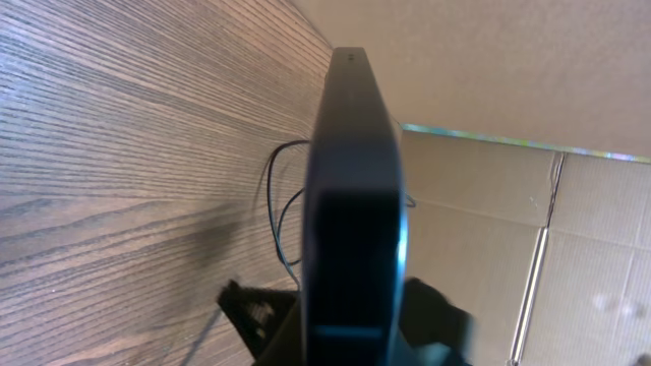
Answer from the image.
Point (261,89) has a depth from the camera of 38.8 centimeters.
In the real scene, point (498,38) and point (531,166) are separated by 62.7 centimeters, point to point.
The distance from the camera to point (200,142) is 32.0 centimeters.
